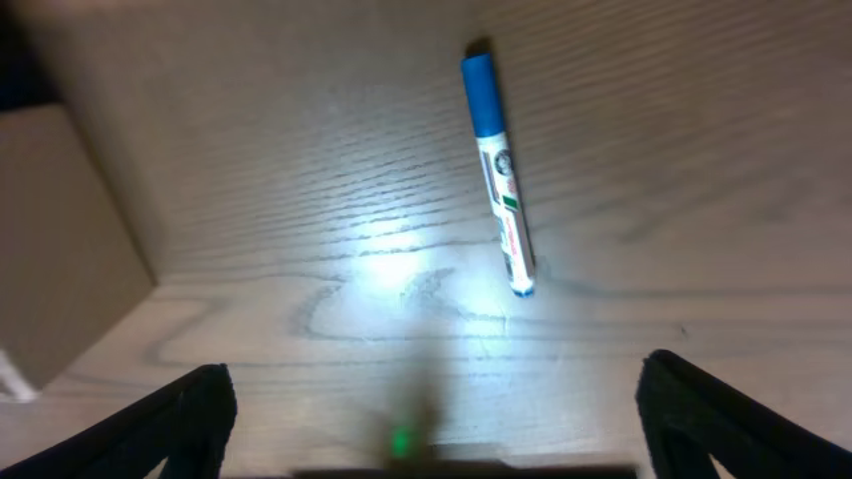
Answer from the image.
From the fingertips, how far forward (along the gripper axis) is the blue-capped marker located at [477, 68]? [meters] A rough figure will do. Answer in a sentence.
The axial distance from the jaws to the blue-capped marker is 0.14 m.
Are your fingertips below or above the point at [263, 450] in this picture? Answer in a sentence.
In the picture, the fingertips are above the point at [263, 450].
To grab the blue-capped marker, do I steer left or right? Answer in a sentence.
In the photo, the blue-capped marker is found to the right of the gripper.
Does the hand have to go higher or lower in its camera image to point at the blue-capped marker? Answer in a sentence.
In the gripper's camera frame, the direction toward the blue-capped marker is up.
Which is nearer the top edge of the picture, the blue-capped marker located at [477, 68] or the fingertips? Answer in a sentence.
The blue-capped marker located at [477, 68] is closer to the top edge than the fingertips.
